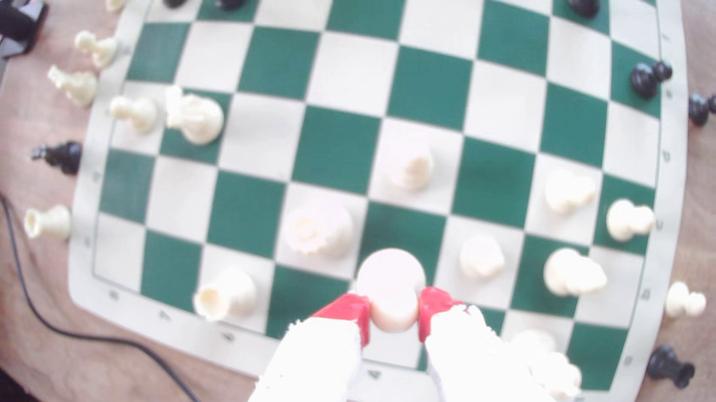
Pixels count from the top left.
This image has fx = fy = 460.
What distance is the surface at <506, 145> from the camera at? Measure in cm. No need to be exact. Maybe 21 cm.
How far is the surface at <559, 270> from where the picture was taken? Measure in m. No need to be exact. 0.20 m or so.
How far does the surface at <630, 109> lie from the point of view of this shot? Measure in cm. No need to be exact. Estimated at 20 cm.
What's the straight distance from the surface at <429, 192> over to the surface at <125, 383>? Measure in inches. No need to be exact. I'd say 8 in.
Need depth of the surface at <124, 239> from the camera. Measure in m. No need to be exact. Estimated at 0.22 m.
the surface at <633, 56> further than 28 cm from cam No
